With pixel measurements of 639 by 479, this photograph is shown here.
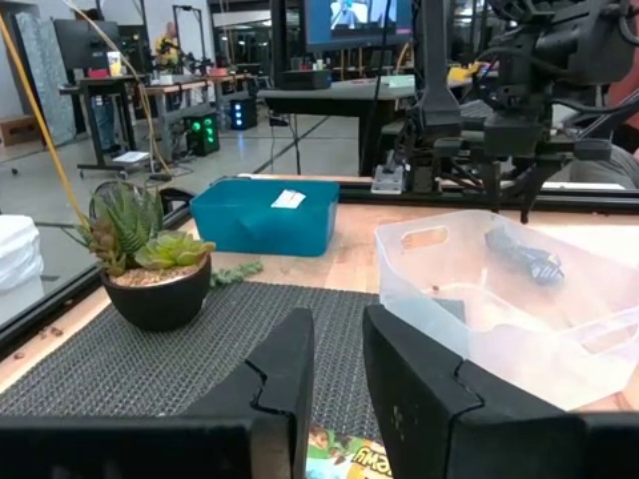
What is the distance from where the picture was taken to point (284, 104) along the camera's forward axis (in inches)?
50.84

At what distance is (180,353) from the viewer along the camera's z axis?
370 millimetres

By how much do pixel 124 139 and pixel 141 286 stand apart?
452.4 centimetres

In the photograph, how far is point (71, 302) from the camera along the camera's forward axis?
0.444 metres

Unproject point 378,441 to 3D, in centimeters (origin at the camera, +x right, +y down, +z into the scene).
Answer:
(3.8, 13.3, 28.4)

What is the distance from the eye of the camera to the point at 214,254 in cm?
56.0

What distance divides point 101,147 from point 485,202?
4345mm

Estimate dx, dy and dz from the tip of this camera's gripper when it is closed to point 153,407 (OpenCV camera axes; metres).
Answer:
(-0.126, 0.104, 0.200)

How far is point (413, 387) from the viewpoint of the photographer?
7.2cm

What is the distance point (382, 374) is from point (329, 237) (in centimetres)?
48.0

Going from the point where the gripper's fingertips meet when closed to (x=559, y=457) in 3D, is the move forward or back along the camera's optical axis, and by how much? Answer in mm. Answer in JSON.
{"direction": "back", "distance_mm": 70}

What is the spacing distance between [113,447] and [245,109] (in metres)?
5.342

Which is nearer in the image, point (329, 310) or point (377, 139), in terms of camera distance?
point (329, 310)

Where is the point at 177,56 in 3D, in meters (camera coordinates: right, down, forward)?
(-1.388, -1.786, 4.128)

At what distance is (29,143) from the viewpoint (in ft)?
15.681

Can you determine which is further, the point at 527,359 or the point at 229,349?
the point at 229,349

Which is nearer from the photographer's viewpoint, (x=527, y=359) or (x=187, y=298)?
(x=527, y=359)

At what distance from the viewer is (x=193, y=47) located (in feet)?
14.342

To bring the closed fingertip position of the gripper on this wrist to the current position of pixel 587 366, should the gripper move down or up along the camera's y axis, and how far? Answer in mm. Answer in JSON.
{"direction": "down", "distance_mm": 65}

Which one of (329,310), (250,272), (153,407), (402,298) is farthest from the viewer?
(250,272)

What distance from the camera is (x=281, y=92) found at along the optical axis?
1279mm

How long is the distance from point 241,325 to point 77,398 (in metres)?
0.149

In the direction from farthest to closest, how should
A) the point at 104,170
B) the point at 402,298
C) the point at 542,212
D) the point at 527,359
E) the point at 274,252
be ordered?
the point at 104,170 > the point at 542,212 > the point at 274,252 > the point at 402,298 > the point at 527,359

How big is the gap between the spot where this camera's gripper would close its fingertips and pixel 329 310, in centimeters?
32.6

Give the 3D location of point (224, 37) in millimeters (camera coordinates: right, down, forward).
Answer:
(-1005, -2118, 4476)

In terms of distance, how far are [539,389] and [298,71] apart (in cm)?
113.5

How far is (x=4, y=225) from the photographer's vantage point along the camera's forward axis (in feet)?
4.401
